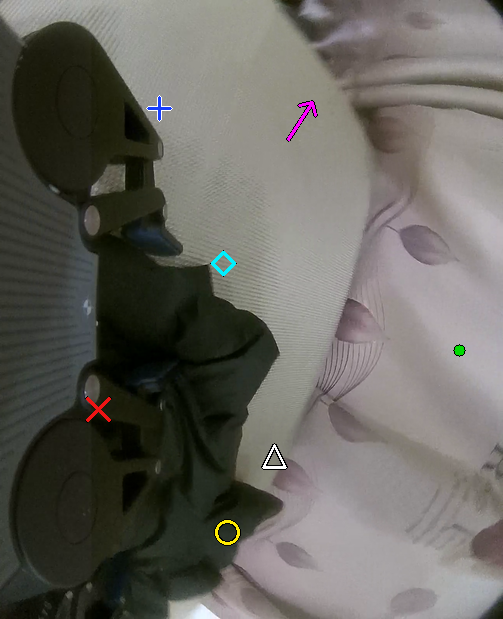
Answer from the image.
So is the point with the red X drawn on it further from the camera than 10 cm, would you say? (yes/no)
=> No.
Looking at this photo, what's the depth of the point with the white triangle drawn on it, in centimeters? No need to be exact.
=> 36 cm.
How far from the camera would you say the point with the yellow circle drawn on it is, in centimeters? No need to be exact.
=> 22 cm.
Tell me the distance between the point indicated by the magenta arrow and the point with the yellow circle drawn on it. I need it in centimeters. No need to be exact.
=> 45 cm.
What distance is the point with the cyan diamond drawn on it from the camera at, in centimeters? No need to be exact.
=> 21 cm.
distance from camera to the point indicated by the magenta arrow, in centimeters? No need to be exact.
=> 25 cm.
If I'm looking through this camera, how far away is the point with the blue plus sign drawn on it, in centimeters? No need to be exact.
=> 14 cm.
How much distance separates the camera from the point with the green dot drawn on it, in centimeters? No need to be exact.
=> 27 cm.
